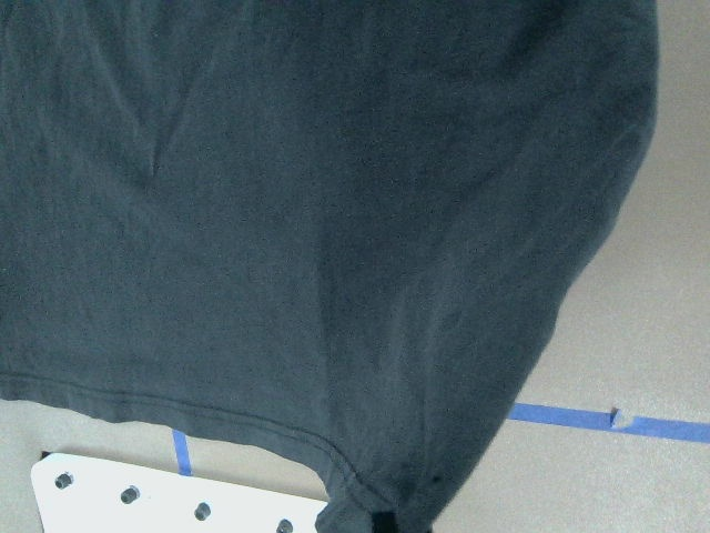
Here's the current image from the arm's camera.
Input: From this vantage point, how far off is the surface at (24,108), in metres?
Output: Relative to the camera, the surface at (24,108) sits at a depth of 0.310m.
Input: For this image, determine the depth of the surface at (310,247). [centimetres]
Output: The camera sees the surface at (310,247) at a depth of 27.6cm.
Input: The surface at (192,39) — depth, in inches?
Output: In this image, the depth of the surface at (192,39) is roughly 10.5in.
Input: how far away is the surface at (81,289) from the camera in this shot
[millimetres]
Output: The surface at (81,289) has a depth from the camera of 332mm.
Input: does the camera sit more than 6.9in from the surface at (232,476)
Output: yes
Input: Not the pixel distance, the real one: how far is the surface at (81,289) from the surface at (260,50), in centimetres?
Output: The Euclidean distance from the surface at (81,289) to the surface at (260,50) measures 19.4cm.
